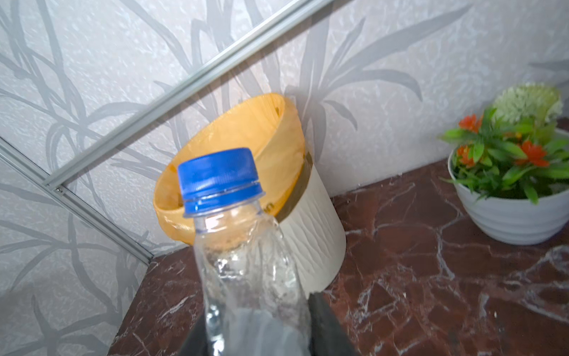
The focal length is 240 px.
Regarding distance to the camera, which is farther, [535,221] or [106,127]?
[106,127]

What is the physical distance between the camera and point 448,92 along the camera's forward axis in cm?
47.5

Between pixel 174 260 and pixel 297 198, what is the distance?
599 mm

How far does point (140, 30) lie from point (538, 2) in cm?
64.9

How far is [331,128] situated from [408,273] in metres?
0.288

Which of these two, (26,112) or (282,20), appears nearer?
(282,20)

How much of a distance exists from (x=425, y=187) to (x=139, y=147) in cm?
66.5

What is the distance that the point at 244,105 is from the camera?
470 mm

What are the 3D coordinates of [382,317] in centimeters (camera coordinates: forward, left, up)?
(39.6, -14.7, -19.9)

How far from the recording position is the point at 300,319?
73 millimetres

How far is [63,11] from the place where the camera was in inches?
15.76

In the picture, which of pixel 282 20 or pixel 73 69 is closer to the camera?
pixel 282 20

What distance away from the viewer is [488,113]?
0.993ft

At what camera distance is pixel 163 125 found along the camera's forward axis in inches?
21.55

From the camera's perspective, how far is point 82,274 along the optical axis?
697mm

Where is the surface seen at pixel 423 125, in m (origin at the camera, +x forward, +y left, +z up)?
(0.518, -0.280, 0.102)

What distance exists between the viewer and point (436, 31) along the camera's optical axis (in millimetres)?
414
